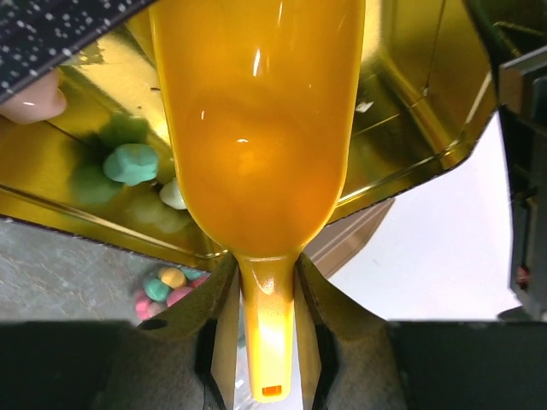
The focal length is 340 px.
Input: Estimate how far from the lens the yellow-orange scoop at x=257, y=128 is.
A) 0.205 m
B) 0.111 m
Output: B) 0.111 m
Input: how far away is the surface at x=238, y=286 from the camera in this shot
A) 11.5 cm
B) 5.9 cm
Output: A) 11.5 cm
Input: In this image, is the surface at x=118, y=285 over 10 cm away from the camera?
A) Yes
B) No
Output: A) Yes
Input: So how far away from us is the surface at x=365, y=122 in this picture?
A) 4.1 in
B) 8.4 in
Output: B) 8.4 in
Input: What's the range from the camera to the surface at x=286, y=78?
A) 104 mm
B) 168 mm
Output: A) 104 mm
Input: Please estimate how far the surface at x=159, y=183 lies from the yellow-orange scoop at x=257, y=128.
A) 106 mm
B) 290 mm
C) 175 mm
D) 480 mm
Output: A) 106 mm
